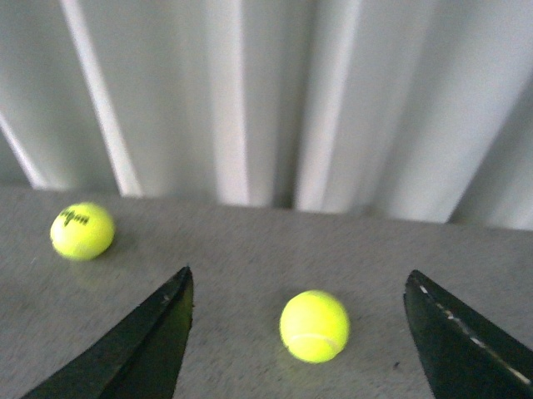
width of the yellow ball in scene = 2.7 inches
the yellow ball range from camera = 11.8 inches
